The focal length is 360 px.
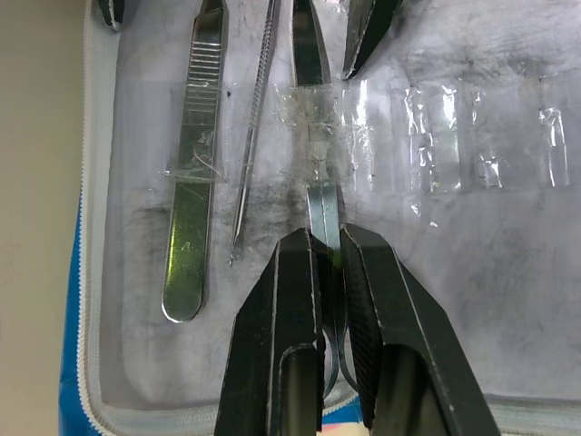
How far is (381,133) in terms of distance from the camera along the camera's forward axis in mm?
110

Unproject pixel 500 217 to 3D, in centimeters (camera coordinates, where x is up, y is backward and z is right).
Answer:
(-0.1, -10.2, 6.1)

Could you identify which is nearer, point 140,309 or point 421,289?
point 421,289

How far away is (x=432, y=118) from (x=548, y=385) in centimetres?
8.1

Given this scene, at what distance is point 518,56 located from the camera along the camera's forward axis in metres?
0.109

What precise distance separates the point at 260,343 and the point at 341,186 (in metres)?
0.060

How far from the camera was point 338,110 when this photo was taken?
0.367ft

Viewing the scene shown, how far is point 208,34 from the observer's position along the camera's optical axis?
0.115 meters

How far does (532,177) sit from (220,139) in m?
0.093

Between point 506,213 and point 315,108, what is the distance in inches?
2.53

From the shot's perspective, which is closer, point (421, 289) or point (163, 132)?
point (421, 289)

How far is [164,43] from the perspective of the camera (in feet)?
0.375

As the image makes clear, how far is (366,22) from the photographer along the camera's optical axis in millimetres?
105

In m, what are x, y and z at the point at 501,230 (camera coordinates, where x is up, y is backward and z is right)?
(-0.004, -0.101, 0.061)

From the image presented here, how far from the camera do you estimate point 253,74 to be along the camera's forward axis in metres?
0.114

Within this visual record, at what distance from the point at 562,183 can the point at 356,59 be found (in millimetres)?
70

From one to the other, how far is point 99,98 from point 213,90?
0.115 feet

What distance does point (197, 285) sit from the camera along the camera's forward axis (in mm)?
101

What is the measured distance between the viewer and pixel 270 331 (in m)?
0.062

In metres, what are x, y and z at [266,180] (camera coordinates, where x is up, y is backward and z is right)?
(0.011, -0.108, -0.007)
